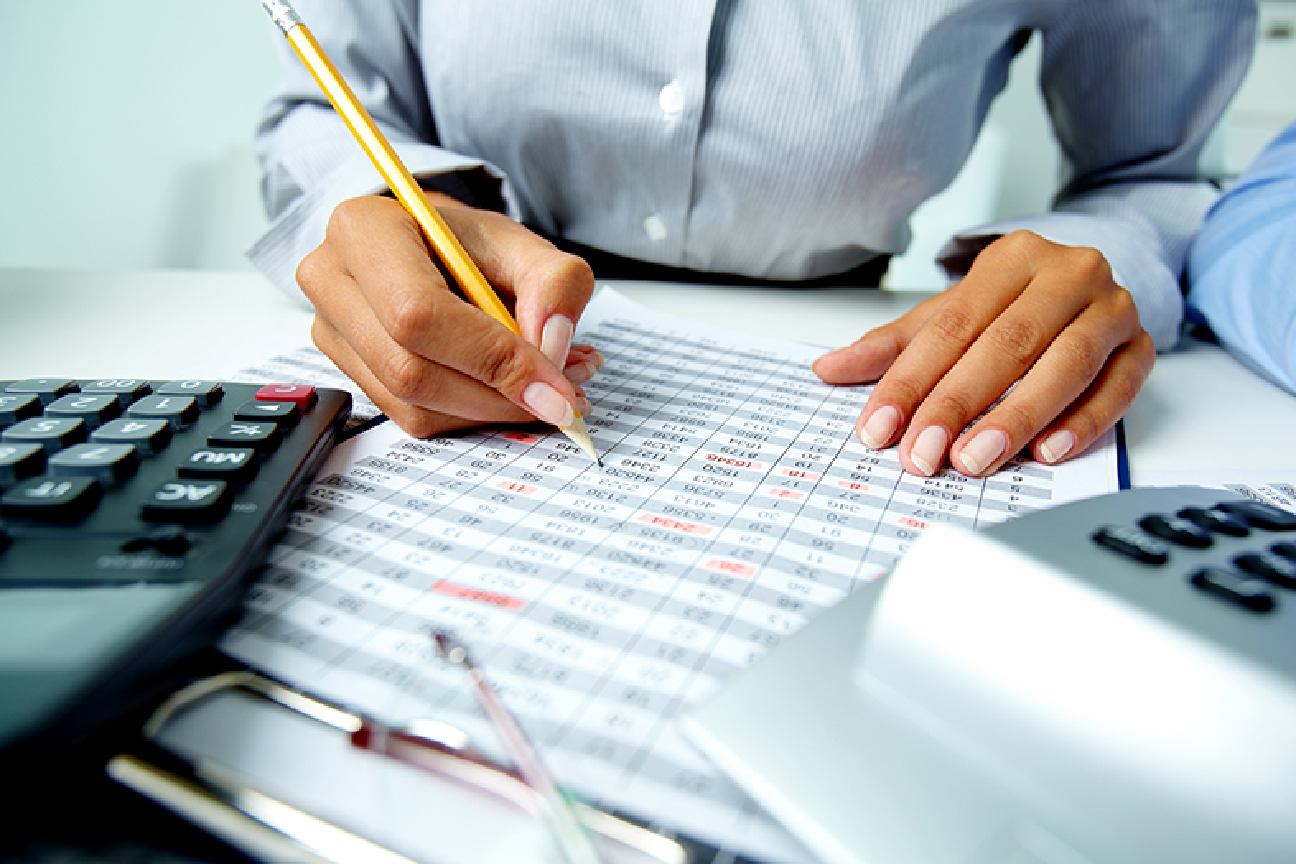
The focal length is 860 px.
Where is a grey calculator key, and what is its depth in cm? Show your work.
Position in the image: (96, 463)
Opposite edges: (50, 463), (139, 461)
Size in the image = sqrt((139 - 50)^2 + (463 - 461)^2) = 89 px
Physical size ≈ 2.0 cm
Depth = focal length * physical size / size in the image = 860 * 2.0 / 89 = 19.3 cm
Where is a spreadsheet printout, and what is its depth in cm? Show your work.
Position in the image: (611, 558)
Opposite edges: (223, 644), (1112, 440)
Size in the image = sqrt((1112 - 223)^2 + (644 - 440)^2) = 912 px
Physical size ≈ 22.0 cm
Depth = focal length * physical size / size in the image = 860 * 22.0 / 912 = 20.7 cm
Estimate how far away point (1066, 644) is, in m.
0.149
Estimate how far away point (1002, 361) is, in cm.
29.0
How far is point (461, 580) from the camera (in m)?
0.195
